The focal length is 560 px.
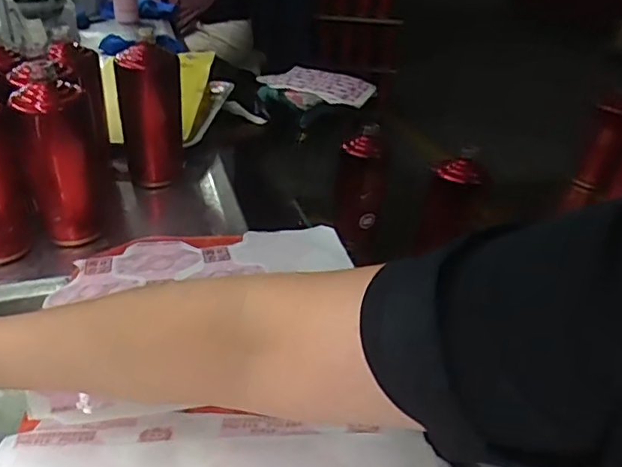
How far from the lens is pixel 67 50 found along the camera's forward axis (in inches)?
27.05

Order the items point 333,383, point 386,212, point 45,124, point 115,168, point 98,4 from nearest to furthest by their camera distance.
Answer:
point 333,383
point 45,124
point 115,168
point 386,212
point 98,4

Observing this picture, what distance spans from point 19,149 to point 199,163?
12.81 inches

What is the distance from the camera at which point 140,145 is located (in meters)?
0.761

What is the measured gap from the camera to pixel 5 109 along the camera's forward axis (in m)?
0.530

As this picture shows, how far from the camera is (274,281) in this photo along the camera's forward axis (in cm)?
33.0

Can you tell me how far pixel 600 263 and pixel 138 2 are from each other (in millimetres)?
1583

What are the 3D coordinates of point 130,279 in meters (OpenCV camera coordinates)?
(-0.189, 0.048, 0.563)

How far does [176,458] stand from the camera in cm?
37.9

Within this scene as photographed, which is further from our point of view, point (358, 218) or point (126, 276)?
point (358, 218)

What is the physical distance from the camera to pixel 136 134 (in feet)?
2.463

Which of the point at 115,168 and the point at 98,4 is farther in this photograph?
the point at 98,4

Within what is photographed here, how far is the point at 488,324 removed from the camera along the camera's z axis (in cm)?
24.6

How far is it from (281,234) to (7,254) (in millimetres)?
319

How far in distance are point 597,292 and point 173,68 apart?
62.6 centimetres

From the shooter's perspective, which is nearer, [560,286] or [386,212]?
[560,286]

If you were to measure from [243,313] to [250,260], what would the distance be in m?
0.284

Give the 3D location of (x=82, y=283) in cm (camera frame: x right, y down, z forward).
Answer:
(-24.1, 5.2, 56.0)

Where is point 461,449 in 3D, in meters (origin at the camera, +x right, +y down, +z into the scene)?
(0.076, 0.111, 0.288)

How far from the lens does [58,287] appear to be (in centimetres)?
57.0

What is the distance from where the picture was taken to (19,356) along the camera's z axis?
0.359 metres

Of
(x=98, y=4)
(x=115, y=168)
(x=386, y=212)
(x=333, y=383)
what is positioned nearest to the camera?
(x=333, y=383)

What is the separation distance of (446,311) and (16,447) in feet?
1.092
